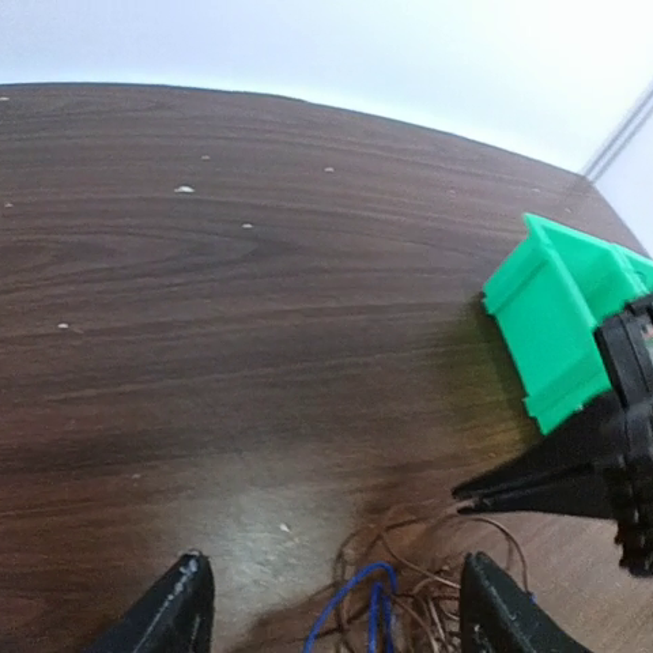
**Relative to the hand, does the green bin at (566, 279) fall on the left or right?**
Right.

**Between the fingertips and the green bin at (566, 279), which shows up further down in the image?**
The fingertips.

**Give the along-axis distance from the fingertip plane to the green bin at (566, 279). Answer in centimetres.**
Approximately 20.6 cm.

